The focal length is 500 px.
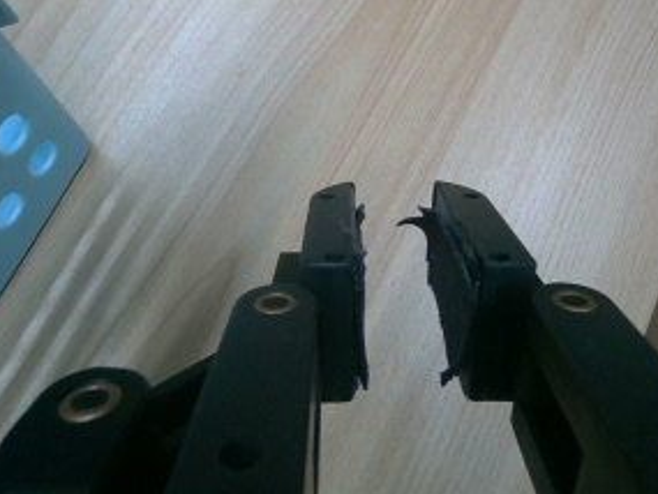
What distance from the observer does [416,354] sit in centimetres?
14.7

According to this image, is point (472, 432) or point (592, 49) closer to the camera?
point (472, 432)

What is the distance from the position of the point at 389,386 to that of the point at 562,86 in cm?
11.7

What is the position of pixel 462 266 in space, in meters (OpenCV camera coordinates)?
(0.024, 0.003, 0.087)

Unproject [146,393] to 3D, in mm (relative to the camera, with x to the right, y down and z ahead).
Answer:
(-23, 18, 64)

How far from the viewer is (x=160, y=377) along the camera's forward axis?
142mm

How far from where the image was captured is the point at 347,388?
88 millimetres

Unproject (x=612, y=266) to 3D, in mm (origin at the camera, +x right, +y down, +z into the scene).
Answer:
(92, 6, 157)

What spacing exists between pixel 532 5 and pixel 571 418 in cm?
16.1

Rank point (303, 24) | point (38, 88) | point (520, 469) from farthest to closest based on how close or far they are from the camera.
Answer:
point (303, 24) → point (520, 469) → point (38, 88)

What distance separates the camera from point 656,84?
0.170m

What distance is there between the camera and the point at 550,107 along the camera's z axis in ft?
0.543

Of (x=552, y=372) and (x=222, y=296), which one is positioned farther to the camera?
(x=222, y=296)

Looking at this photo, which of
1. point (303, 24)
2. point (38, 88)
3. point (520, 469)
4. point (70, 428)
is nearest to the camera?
point (70, 428)

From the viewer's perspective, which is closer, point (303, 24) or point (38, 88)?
point (38, 88)

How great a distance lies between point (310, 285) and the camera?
0.083 m

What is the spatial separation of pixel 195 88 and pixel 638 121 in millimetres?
150

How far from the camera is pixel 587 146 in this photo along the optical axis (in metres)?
0.164

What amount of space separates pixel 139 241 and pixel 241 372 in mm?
97

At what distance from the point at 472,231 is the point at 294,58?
101mm

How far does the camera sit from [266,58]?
16.2 cm

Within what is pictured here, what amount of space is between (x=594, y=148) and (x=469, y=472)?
0.112 metres

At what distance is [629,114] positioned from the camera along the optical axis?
0.549ft
